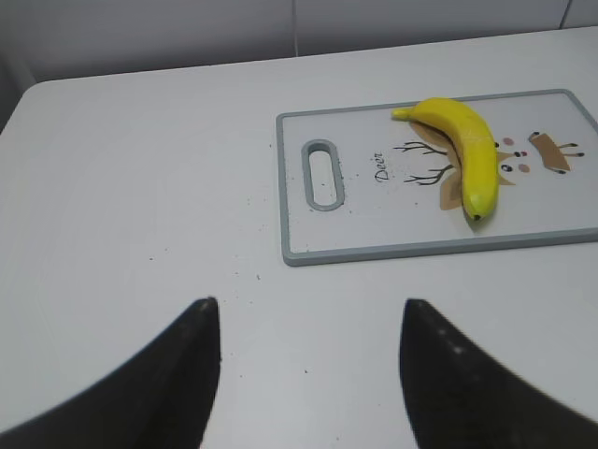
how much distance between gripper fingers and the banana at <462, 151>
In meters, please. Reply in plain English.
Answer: From the end effector fingertips to the banana at <462, 151> it is 0.395 m.
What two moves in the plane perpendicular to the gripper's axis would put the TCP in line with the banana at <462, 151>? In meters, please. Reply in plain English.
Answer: The sideways and vertical offset from the gripper's axis to the banana at <462, 151> is 0.161 m right and 0.037 m down.
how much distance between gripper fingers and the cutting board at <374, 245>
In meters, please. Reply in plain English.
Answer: From the end effector fingertips to the cutting board at <374, 245> it is 0.313 m.
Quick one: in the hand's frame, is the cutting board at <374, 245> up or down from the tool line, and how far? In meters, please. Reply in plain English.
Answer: The up/down offset of the cutting board at <374, 245> from the tool axis, in the end effector's frame, is 0.108 m down.
